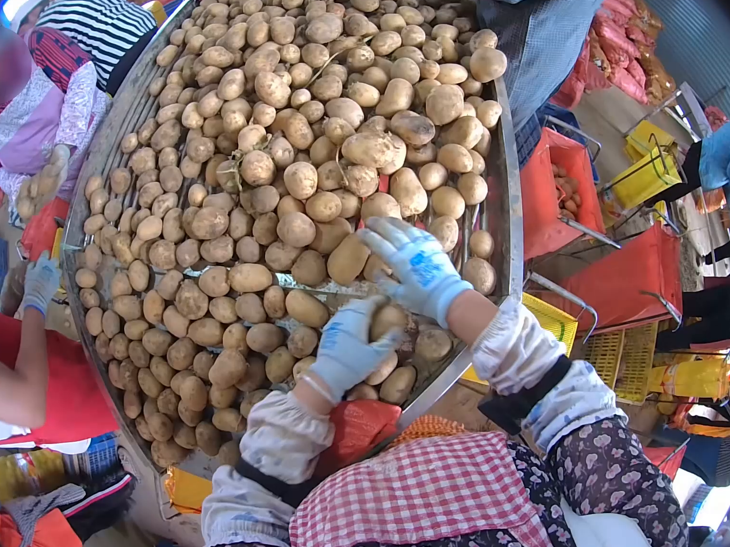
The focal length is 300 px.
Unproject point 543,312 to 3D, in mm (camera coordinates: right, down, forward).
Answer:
(391, 83, 553)

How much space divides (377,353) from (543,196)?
24.46 inches

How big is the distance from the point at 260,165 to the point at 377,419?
1.314ft

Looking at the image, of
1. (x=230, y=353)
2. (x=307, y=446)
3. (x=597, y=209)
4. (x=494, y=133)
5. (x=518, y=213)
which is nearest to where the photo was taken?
(x=307, y=446)

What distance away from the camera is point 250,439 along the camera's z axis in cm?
28.7

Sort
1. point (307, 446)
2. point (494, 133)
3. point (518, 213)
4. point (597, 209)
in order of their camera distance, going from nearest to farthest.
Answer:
point (307, 446), point (518, 213), point (494, 133), point (597, 209)

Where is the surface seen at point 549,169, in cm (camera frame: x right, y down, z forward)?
(48.8, -27.7, 63.3)

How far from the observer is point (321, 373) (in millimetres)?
342

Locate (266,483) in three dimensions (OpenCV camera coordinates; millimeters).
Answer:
(-115, 244, 263)

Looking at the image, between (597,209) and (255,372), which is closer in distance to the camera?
(255,372)

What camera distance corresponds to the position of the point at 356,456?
1.151ft

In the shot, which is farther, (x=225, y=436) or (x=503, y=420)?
(x=225, y=436)

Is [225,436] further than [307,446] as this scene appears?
Yes

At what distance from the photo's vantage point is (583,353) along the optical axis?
1.102 meters

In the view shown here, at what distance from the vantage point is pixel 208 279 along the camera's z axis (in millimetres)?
422

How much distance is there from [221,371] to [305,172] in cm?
31.7

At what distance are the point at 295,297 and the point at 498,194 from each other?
1.328 feet

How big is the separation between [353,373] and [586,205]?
0.850 metres

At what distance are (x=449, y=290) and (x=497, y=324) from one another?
0.071 m

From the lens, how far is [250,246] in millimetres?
445

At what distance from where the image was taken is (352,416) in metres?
0.357

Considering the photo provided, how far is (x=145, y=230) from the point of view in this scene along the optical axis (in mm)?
417

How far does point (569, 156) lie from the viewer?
2.442ft
